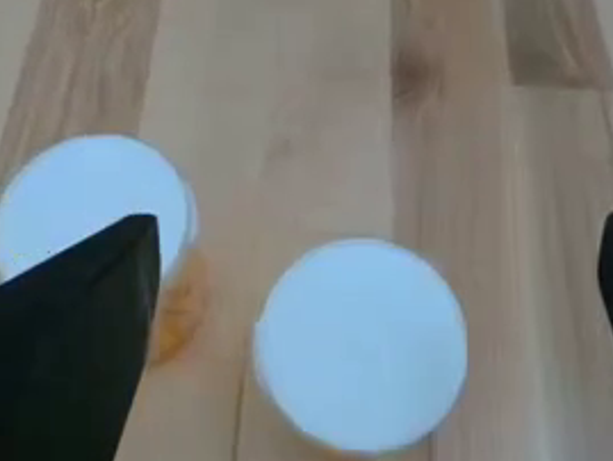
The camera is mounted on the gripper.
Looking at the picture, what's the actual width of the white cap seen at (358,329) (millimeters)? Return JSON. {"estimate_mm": 45}
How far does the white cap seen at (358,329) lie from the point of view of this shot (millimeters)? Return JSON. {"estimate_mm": 159}
